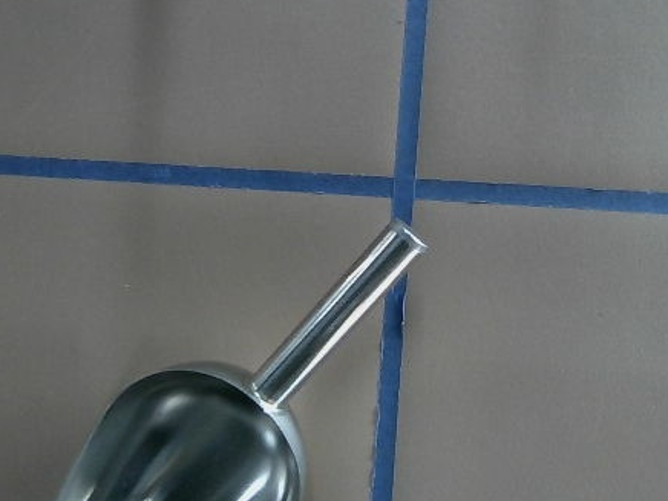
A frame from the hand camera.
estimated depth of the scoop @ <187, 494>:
12 inches
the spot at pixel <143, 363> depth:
14 inches
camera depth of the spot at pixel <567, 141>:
13 inches
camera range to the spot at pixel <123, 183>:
14 inches
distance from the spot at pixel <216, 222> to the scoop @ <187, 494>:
5 inches
